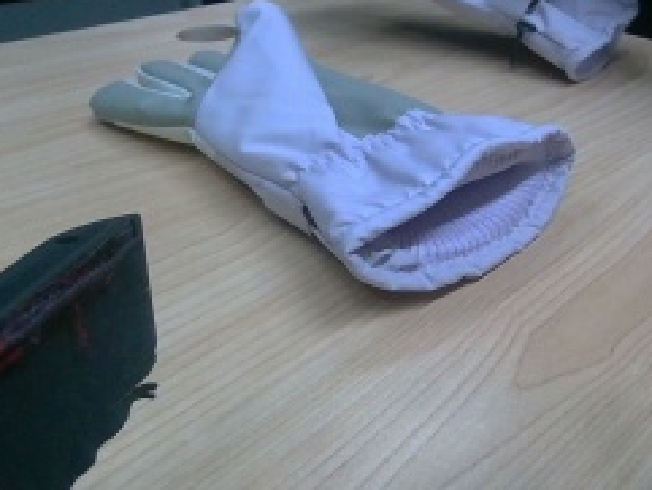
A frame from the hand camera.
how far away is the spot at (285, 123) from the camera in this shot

0.236 m

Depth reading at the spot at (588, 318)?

0.187 m

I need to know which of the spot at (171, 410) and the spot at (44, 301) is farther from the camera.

The spot at (171, 410)

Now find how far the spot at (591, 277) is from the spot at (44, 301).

0.185 m

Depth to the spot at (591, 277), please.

0.203 m

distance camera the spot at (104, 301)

0.080 m

